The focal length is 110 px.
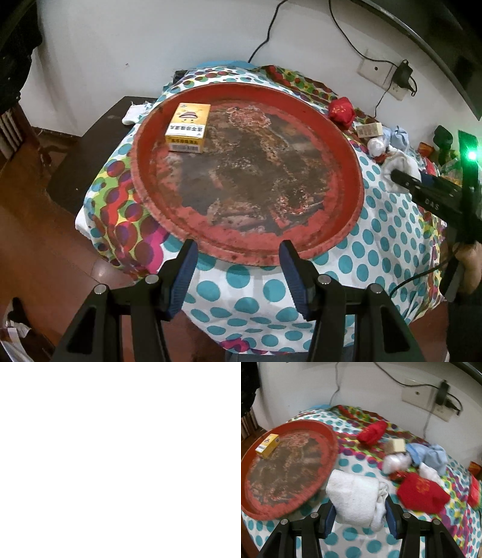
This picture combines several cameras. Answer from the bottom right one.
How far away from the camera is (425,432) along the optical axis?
0.32 meters

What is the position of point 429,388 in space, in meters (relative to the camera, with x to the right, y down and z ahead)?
(0.199, -0.218, 0.214)

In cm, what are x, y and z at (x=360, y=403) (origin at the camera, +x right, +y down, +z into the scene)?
(-0.1, -21.8, 36.9)

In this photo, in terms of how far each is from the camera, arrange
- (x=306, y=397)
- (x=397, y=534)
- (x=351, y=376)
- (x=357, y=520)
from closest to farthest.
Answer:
1. (x=397, y=534)
2. (x=357, y=520)
3. (x=351, y=376)
4. (x=306, y=397)

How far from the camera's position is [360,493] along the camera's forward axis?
91mm

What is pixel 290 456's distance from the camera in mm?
240

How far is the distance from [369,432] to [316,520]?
0.23m

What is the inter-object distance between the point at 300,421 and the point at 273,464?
16.9 centimetres

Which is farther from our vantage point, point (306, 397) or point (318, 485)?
point (306, 397)

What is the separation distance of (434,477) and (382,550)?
0.594 feet

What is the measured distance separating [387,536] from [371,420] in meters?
0.37

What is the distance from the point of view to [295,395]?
48.3 cm

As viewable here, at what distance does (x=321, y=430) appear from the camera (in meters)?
0.30

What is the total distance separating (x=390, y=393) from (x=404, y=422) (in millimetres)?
114

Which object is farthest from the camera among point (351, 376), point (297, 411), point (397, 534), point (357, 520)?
point (297, 411)

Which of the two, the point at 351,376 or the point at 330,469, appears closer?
the point at 330,469

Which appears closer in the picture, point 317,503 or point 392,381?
point 317,503

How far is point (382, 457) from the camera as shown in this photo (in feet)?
0.87

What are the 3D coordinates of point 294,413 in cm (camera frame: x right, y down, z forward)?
(-47.6, -33.9, 60.1)

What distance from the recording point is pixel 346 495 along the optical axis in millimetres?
89

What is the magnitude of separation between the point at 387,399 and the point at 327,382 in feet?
0.89

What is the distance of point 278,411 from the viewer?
688mm

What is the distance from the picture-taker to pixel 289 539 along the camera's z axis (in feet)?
0.15
